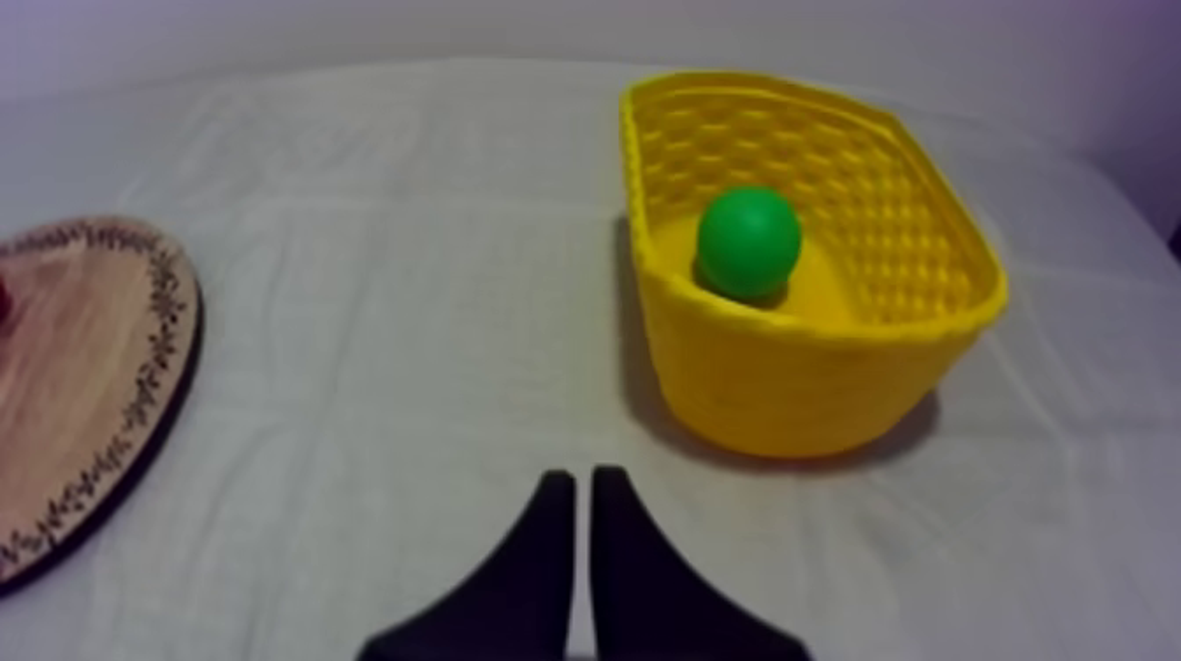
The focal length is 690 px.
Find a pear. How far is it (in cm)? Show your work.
Position in the image: (747, 239)
Endpoints: (699, 226), (797, 259)
Apparent span = sqrt((797 - 699)**2 + (259 - 226)**2) = 103 px
True span ~ 5.8 cm
Distance = focal length * true span / apparent span = 690 * 5.8 / 103 = 38.9 cm
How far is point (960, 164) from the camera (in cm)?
55.8
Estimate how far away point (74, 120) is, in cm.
50.2
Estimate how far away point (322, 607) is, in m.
0.243
